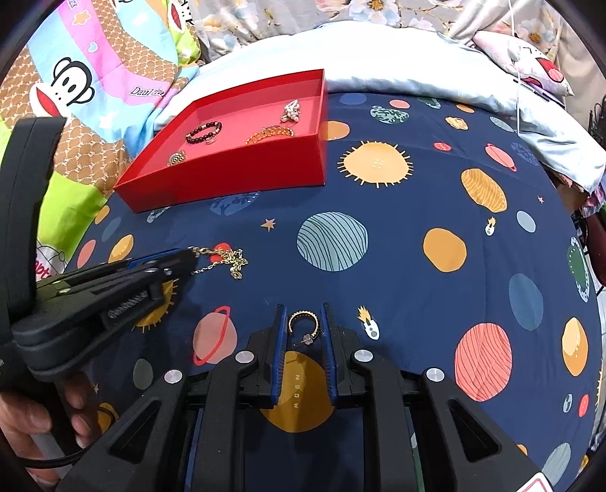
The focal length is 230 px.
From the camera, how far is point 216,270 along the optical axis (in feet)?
0.548

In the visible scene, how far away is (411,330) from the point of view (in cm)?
11.9

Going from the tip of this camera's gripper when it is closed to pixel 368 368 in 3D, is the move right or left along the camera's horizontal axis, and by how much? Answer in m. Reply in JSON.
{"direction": "right", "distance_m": 0.020}

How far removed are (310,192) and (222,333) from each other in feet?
0.421

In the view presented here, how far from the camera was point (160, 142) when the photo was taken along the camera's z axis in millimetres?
267

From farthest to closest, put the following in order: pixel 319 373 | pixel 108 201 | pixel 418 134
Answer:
pixel 108 201 > pixel 418 134 > pixel 319 373

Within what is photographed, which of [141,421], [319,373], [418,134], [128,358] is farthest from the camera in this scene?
[418,134]

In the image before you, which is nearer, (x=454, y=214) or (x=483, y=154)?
(x=454, y=214)

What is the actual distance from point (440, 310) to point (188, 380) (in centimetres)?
13.4

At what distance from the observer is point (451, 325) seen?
11.5 centimetres

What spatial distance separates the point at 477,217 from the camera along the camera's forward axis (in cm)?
15.0

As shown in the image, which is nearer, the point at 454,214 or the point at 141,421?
the point at 141,421

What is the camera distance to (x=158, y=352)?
0.138 meters

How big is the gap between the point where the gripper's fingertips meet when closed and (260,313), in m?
0.032

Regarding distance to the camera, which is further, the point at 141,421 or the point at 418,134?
the point at 418,134

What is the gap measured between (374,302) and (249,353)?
3.30 inches

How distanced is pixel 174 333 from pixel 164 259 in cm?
5.5

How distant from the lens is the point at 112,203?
282 mm

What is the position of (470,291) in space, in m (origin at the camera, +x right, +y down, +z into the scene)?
(0.107, 0.024, 0.122)

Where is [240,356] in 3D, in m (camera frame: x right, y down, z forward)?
(-0.022, 0.035, 0.074)

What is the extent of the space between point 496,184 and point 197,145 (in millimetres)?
385

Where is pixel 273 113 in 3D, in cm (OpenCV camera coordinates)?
(-4.5, -21.0, 30.2)

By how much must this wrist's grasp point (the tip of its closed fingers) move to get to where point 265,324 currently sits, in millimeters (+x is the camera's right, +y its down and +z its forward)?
(-25, 6, 10)

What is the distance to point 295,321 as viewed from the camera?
13.7cm

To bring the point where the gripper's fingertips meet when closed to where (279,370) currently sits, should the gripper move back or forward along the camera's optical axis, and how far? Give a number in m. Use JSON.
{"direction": "back", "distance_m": 0.055}

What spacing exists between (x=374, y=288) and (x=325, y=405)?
0.075m

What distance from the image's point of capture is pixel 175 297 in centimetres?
16.1
